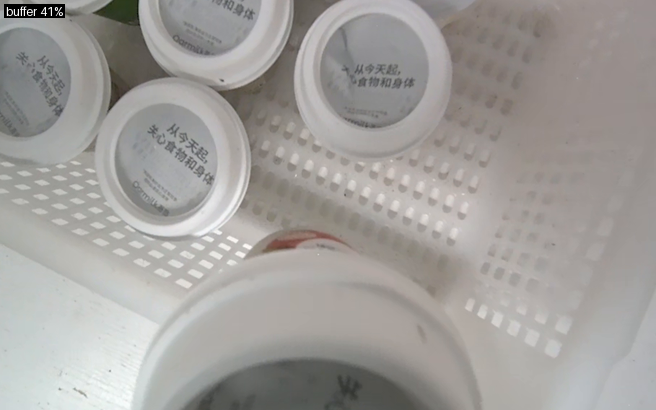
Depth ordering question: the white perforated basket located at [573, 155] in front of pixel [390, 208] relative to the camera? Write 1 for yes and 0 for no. 1
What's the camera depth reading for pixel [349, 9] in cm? 22.3cm
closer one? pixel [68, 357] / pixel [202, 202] pixel [202, 202]
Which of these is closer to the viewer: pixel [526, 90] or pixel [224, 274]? pixel [224, 274]
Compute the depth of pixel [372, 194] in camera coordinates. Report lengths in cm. 29.9cm
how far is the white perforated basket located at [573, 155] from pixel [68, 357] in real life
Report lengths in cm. 31.1cm
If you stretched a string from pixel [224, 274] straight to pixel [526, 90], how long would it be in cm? 26.3cm
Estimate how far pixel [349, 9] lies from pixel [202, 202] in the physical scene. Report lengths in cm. 10.5cm
